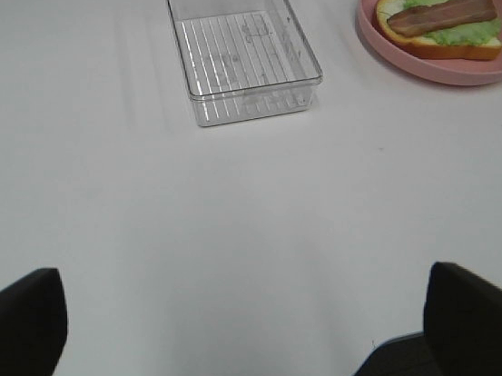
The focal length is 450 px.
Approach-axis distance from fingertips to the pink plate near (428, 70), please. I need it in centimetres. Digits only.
39.4
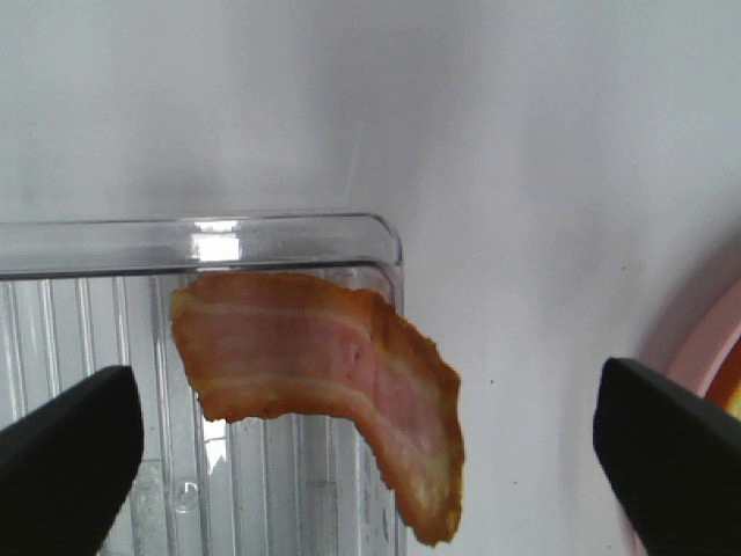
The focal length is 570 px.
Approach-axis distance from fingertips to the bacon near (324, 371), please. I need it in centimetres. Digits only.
5.9
